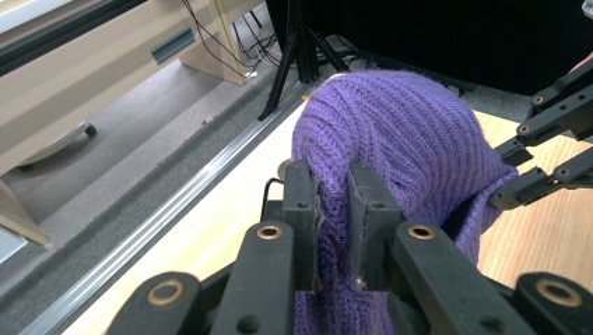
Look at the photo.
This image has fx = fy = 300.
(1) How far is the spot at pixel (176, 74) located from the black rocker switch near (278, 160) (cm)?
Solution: no black rocker switch visible
(2) Could you estimate how far the spot at pixel (571, 126) is from the camera (cm)?
Solution: 19.6
(3) Find the beanie. Give the pixel, then the depth in cm.
Solution: (404, 131), 12.7 cm
